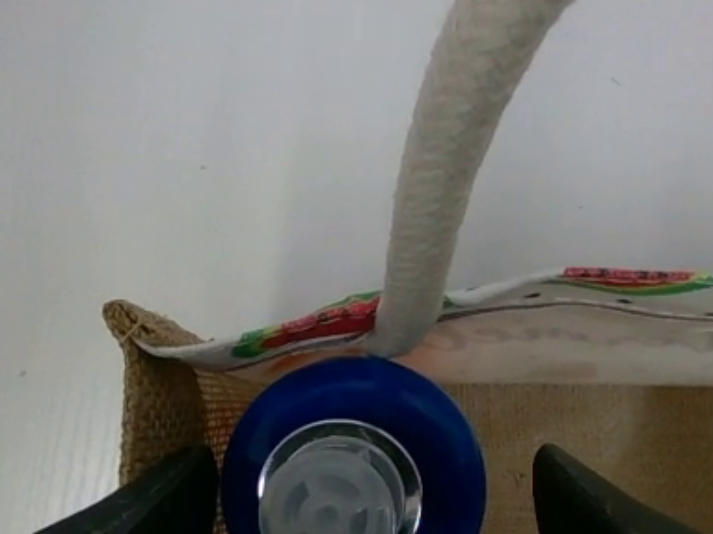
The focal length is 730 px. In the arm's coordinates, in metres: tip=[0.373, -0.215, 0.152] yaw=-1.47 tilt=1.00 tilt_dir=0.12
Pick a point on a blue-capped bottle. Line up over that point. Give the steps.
Blue-capped bottle: pixel (356, 471)
Where the gripper would land: (368, 465)
Offset right in the image ~ 0.001 m
Offset up in the image ~ -0.001 m
Image right, in the arm's axes = (cos(yaw), sin(yaw)) = (cos(-1.47), sin(-1.47)) = (0.101, -0.995)
Image up, in the arm's axes = (-sin(yaw), cos(yaw)) = (0.995, 0.101)
Move = offset right * image right + offset up * image up = 0.001 * (0.101, -0.995) + (-0.001) * (0.995, 0.101) = (-0.001, -0.001) m
New position = tip + move = (0.373, -0.215) + (-0.001, -0.001) = (0.372, -0.216) m
Length of the move = sqrt((-0.001)**2 + (-0.001)**2) = 0.001 m
Already lined up (within 0.02 m)? 0.001 < 0.02, so yes
